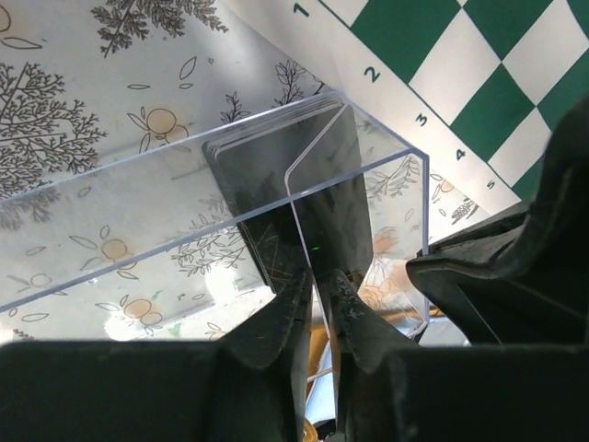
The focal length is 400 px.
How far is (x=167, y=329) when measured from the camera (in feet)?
0.692

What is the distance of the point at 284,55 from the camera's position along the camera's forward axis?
150mm

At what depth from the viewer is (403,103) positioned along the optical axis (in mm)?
175

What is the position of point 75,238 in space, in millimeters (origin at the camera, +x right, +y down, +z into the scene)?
(-88, 7, 167)

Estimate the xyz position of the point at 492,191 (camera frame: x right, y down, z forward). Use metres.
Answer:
(0.118, -0.018, 0.226)

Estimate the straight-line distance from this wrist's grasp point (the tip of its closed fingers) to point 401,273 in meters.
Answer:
0.115

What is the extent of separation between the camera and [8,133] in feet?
0.454

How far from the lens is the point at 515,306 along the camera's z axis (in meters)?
0.090

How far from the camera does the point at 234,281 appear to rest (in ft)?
0.676

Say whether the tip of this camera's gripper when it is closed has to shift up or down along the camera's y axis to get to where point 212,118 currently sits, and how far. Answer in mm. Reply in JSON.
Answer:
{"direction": "up", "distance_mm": 60}

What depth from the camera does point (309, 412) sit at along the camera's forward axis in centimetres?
29.6

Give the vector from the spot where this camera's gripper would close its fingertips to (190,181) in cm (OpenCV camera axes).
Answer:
(-5.2, -3.6, 1.9)

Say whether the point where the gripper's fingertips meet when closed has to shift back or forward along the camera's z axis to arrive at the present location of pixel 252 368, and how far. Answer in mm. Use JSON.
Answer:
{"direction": "back", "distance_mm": 105}

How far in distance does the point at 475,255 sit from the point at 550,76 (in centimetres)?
14.8

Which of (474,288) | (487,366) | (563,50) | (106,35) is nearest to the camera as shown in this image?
(487,366)

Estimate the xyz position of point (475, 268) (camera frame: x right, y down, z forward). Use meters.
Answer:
(0.045, 0.012, 0.095)

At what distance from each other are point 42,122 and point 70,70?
0.021 m

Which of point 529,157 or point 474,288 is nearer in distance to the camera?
point 474,288

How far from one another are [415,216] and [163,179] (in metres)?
0.135

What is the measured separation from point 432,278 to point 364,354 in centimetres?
6.3

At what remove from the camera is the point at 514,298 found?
0.088m

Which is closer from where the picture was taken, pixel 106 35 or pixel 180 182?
pixel 106 35

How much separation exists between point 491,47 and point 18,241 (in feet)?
0.702

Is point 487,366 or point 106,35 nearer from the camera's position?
point 487,366

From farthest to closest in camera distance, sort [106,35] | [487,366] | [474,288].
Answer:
[106,35]
[474,288]
[487,366]

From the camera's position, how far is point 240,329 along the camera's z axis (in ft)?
0.289

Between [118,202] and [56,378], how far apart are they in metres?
0.141
